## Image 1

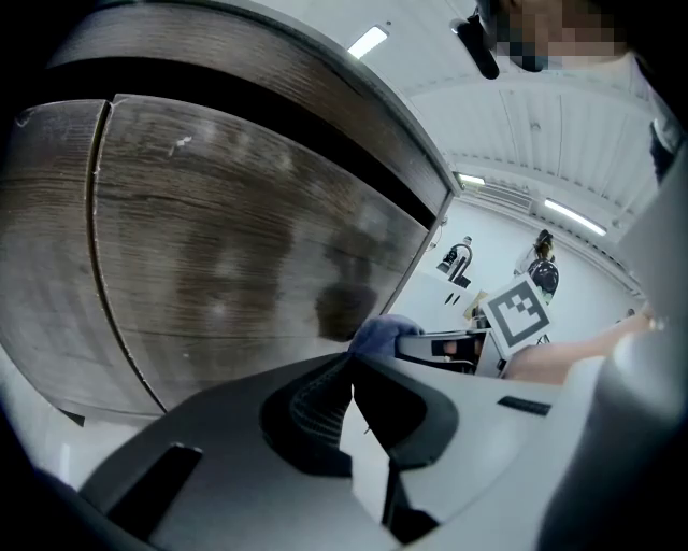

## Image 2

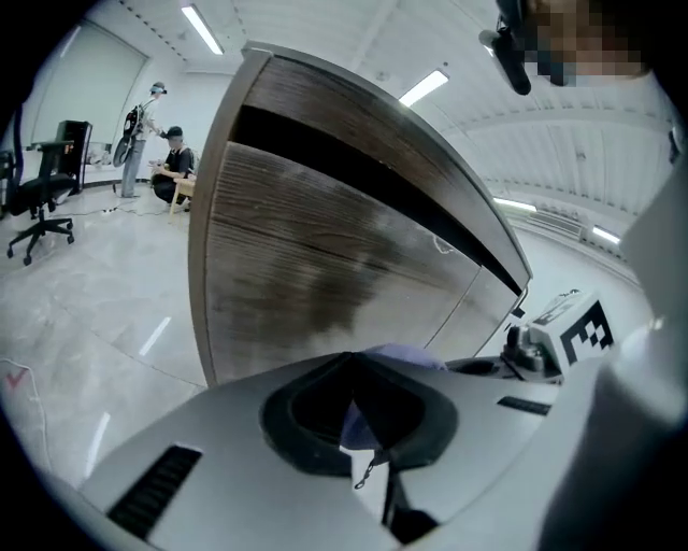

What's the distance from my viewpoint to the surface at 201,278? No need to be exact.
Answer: The z-distance from the camera to the surface at 201,278 is 122 mm.
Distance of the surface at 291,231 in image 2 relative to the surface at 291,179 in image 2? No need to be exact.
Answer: The 3D distance between the surface at 291,179 in image 2 and the surface at 291,231 in image 2 comes to 42 mm.
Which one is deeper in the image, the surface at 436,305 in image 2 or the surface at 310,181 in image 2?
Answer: Of the surface at 310,181 in image 2 and the surface at 436,305 in image 2, the more remote from the camera is the surface at 436,305 in image 2.
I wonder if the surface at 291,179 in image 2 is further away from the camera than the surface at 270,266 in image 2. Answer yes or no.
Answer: no
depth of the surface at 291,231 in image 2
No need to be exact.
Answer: The surface at 291,231 in image 2 lies at roughly 130 mm from the camera.
